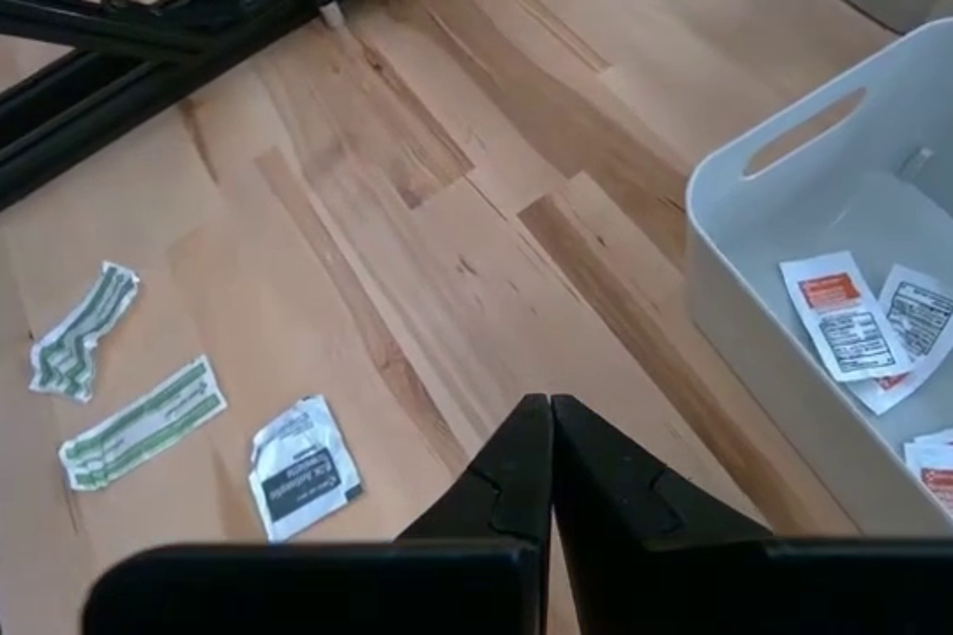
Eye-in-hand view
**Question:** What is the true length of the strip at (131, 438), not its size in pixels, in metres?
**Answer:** Around 0.086 metres, longest side.

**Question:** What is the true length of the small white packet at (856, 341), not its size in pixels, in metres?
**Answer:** Around 0.059 metres, longest side.

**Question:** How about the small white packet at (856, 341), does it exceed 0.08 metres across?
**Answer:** no

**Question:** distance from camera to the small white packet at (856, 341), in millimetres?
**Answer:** 240 millimetres.

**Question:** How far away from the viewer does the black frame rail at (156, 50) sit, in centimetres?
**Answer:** Depth: 35.0 centimetres.

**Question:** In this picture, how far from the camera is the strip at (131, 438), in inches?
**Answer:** It's about 11.4 inches away.

